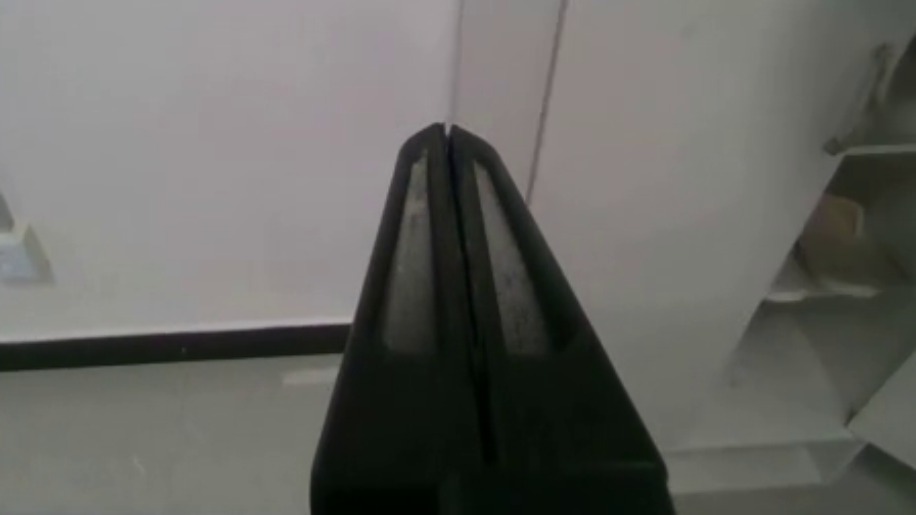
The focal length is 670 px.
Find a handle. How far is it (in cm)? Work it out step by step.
Position in the image: (874, 90)
Edges: (838, 154), (894, 47)
Span in pixels = sqrt((894 - 838)^2 + (154 - 47)^2) = 121 px
Real span: about 8.1 cm
Depth = focal length * real span / span in pixels = 670 * 8.1 / 121 = 44.9 cm
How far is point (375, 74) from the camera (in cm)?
70.4
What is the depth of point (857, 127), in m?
0.450
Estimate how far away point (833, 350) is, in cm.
83.0
